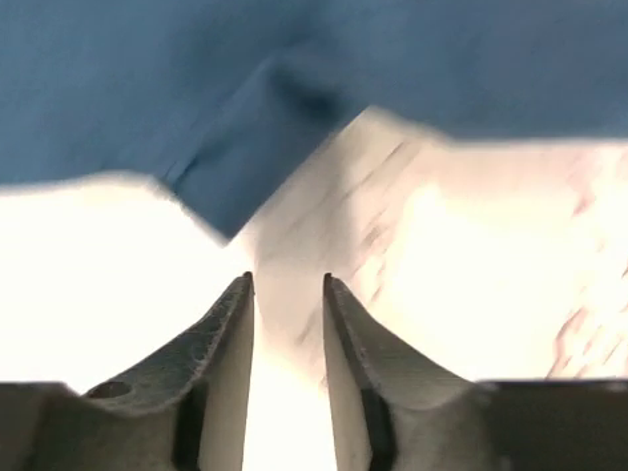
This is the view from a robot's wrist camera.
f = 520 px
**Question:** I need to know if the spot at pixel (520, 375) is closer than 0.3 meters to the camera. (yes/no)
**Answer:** yes

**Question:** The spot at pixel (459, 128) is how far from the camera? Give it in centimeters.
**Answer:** 14.9 centimeters

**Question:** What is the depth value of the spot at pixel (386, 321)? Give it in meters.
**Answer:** 0.163 meters

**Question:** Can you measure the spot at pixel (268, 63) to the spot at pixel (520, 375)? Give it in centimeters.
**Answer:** 12.2 centimeters

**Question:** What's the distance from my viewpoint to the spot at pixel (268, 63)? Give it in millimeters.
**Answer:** 147 millimeters

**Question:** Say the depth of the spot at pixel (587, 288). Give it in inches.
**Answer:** 6.3 inches

